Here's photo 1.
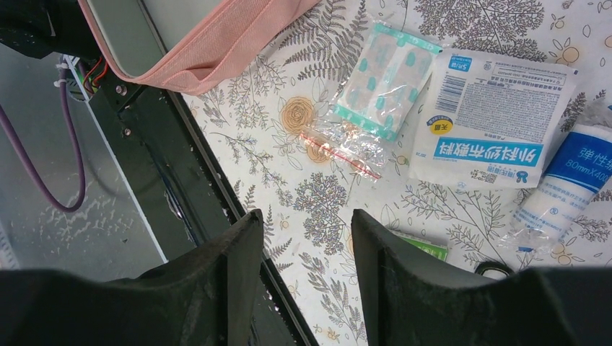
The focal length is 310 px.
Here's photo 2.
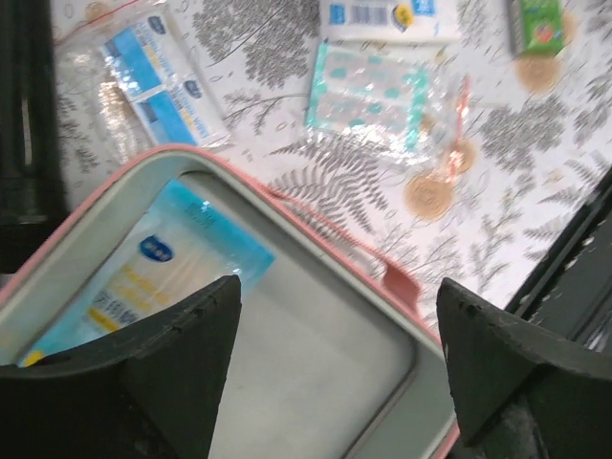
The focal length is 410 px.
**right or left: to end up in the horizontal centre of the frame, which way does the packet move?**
Left

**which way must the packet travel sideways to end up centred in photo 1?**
Left

